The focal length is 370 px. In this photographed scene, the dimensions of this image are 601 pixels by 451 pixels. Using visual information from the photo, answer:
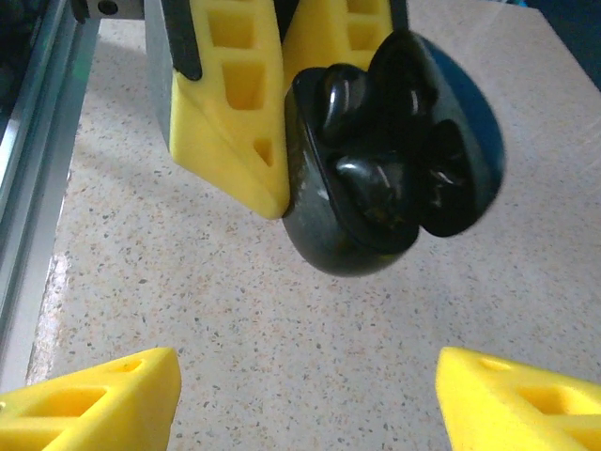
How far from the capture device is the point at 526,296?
338mm

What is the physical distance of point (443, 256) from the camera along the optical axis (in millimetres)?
339

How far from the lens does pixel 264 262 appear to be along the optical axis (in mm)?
297

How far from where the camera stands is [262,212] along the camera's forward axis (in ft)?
0.313

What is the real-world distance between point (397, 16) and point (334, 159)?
0.053m

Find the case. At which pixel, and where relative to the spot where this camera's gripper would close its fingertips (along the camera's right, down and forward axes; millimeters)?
(343,240), offset (7, -33, -21)

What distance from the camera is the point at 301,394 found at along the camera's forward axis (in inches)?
9.99

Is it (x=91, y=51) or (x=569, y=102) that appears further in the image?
(x=569, y=102)

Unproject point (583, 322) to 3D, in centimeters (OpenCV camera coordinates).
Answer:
(26.2, 8.7, 33.8)

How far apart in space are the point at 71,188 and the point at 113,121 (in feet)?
0.258

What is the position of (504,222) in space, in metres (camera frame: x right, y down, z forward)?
(0.211, -0.007, 0.379)

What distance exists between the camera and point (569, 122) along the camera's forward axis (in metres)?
0.504

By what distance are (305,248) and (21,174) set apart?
1.027 ft

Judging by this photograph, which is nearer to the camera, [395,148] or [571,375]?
[395,148]

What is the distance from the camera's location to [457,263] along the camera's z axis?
339mm

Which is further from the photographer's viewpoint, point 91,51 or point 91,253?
point 91,51

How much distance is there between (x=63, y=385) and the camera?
7.1cm

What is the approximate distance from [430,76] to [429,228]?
0.031 meters
